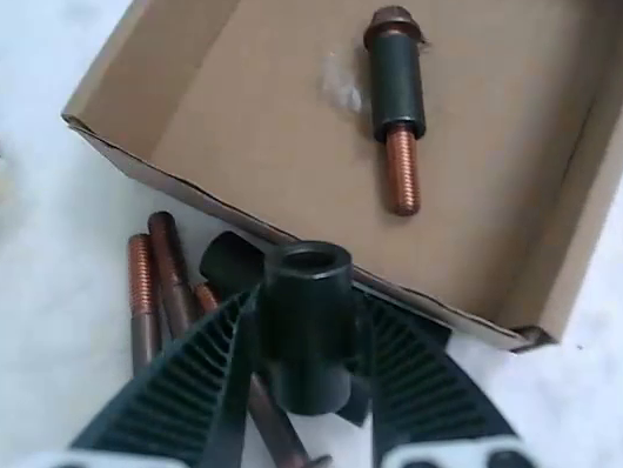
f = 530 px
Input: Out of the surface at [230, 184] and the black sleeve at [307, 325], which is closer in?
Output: Going with the black sleeve at [307, 325].
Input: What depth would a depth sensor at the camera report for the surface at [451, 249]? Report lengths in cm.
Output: Approximately 19.0 cm.
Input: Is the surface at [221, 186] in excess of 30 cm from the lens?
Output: No.
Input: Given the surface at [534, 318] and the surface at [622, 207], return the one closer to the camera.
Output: The surface at [534, 318] is nearer the lens.
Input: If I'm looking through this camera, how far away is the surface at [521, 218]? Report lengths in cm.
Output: Roughly 19.0 cm from the viewpoint.
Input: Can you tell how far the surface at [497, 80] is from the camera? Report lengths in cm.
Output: Around 20.6 cm.
